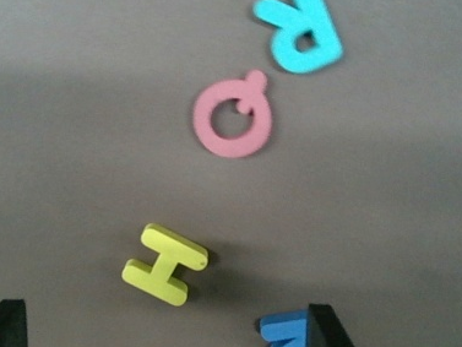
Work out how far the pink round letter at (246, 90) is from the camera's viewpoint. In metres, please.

It's about 0.194 metres away.

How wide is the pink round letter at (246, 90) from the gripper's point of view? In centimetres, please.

It measures about 3.1 centimetres.

